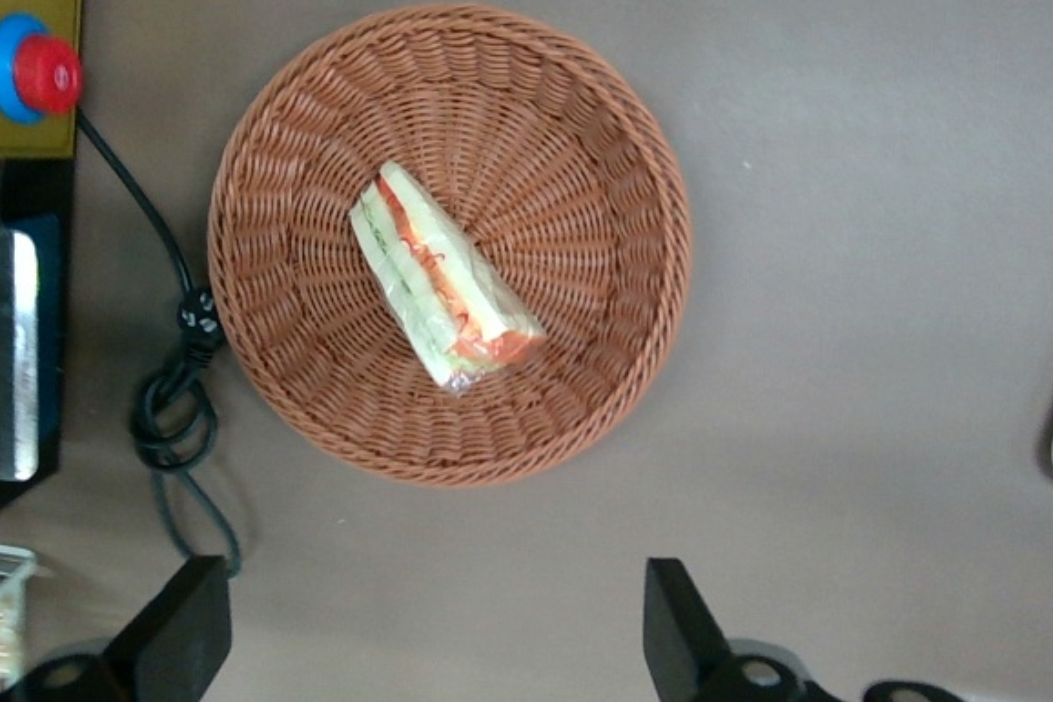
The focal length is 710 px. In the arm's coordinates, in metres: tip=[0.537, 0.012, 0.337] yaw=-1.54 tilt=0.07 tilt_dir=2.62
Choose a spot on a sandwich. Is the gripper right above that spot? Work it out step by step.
Sandwich: pixel (445, 283)
Going straight down, the gripper lands at: (483, 352)
Gap right in the image ≈ -0.021 m
Gap up in the image ≈ 0.032 m
Image right, in the arm's axes = (cos(yaw), sin(yaw)) = (cos(-1.54), sin(-1.54)) = (0.031, -1.000)
Image up, in the arm's axes = (-sin(yaw), cos(yaw)) = (1.000, 0.031)
Move = gap right · image right + gap up · image up = -0.021 · (0.031, -1.000) + 0.032 · (1.000, 0.031) = (0.031, 0.022) m
Goal = tip + move = (0.537, 0.012) + (0.031, 0.022) = (0.568, 0.034) m
Length of the move = √(0.031² + 0.022²) = 0.038 m
Lined up (within 0.02 m)? 0.038 ≥ 0.02, so no
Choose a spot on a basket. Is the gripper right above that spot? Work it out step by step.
Basket: pixel (634, 168)
Going straight down, the gripper lands at: (483, 352)
Gap right in the image ≈ 0.089 m
Gap up in the image ≈ 0.092 m
Image right, in the arm's axes = (cos(yaw), sin(yaw)) = (cos(-1.54), sin(-1.54)) = (0.031, -1.000)
Image up, in the arm's axes = (-sin(yaw), cos(yaw)) = (1.000, 0.031)
Move = gap right · image right + gap up · image up = 0.089 · (0.031, -1.000) + 0.092 · (1.000, 0.031) = (0.095, -0.086) m
Goal = tip + move = (0.537, 0.012) + (0.095, -0.086) = (0.632, -0.074) m
Length of the move = √(0.095² + (-0.086)²) = 0.128 m
Lined up (within 0.02 m)? 0.128 ≥ 0.02, so no
